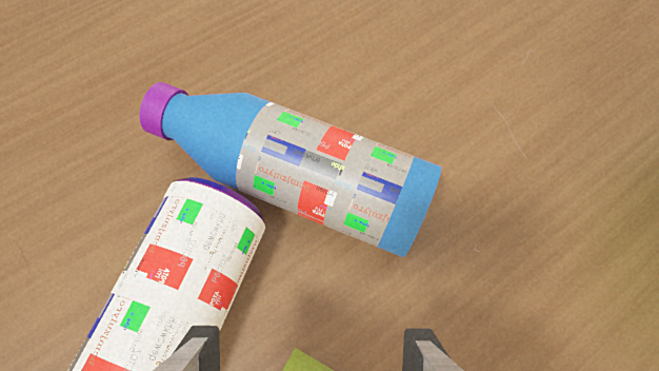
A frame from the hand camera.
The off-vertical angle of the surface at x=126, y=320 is 80°.
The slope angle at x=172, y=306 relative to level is 21°.
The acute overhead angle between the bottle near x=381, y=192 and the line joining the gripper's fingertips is 22°.
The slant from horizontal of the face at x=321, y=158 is 12°.
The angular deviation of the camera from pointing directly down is 26°.
